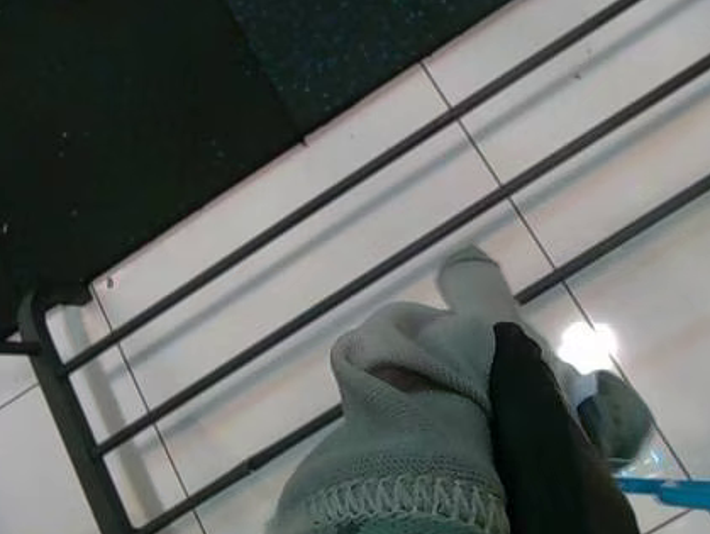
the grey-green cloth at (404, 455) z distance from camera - 68 mm
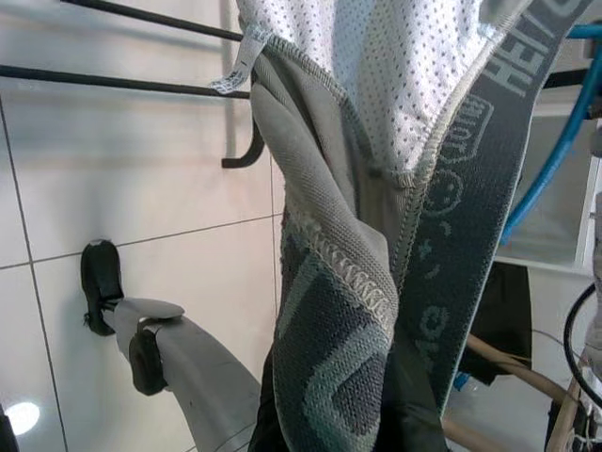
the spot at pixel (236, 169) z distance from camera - 839 mm
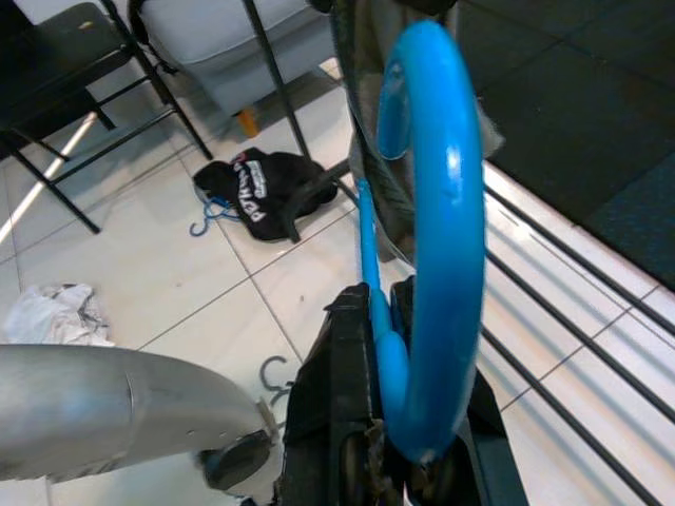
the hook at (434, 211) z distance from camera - 49 mm
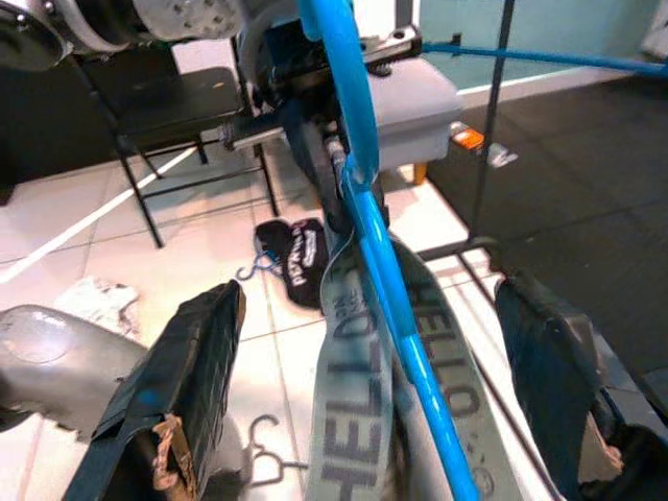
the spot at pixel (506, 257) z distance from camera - 1113 mm
